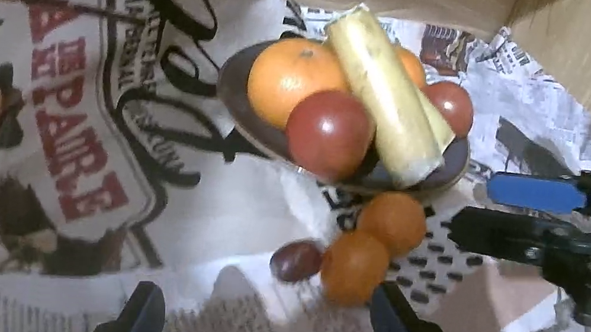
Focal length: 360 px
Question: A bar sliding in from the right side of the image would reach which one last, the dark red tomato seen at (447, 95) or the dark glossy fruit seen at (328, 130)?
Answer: The dark glossy fruit

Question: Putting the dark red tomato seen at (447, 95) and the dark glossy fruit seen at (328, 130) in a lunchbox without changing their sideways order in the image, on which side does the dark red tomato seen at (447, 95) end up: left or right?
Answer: Right

